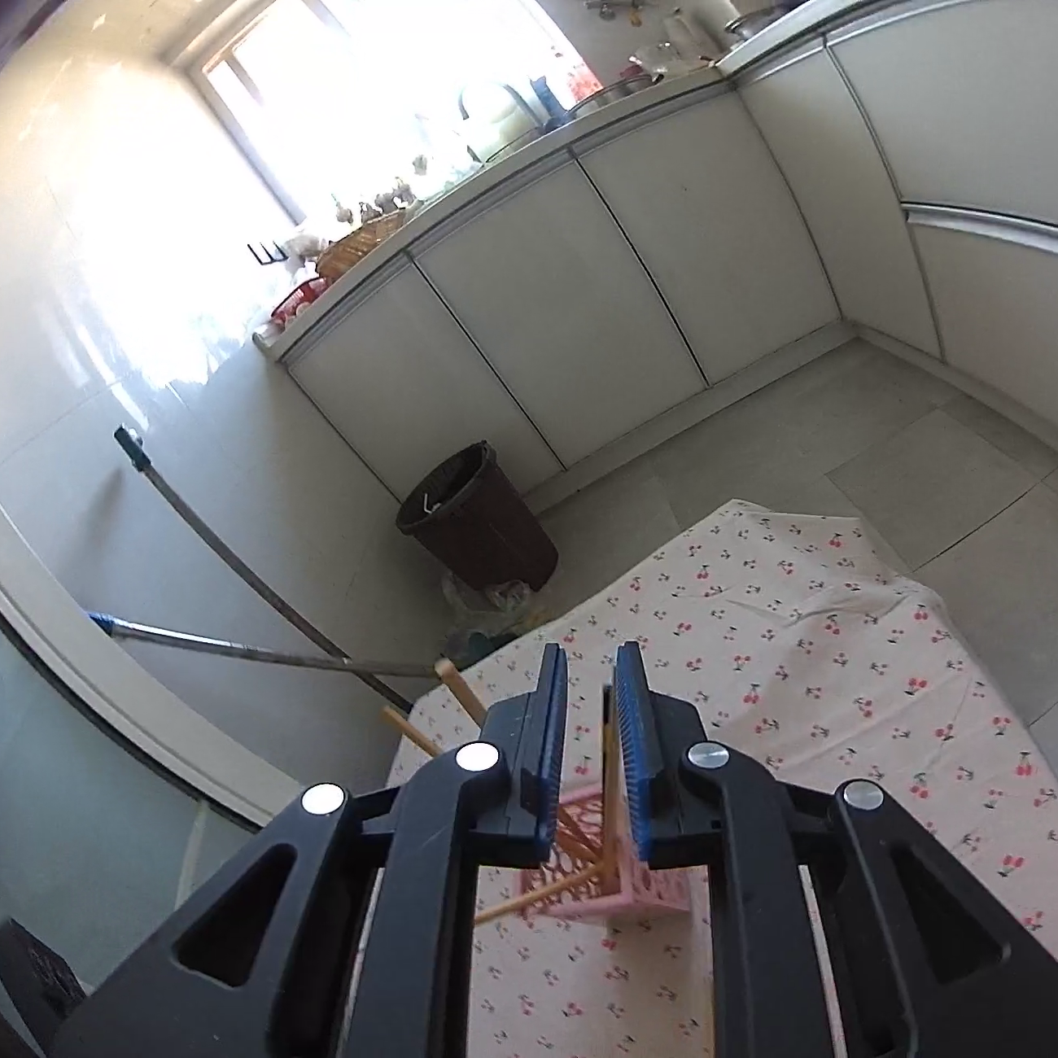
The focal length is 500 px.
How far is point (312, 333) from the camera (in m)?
0.95
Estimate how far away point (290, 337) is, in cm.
93.8
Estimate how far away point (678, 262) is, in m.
0.96
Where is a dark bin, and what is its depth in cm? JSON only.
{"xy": [465, 512], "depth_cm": 93.8}
